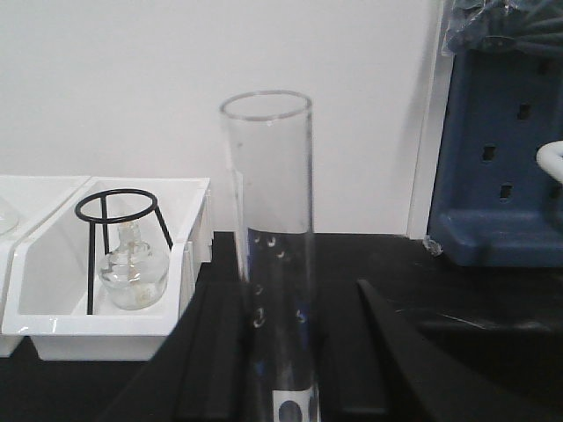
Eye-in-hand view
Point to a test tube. [268, 255]
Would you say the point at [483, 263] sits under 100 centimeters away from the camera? Yes
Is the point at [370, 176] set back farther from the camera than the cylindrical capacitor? Not in the image
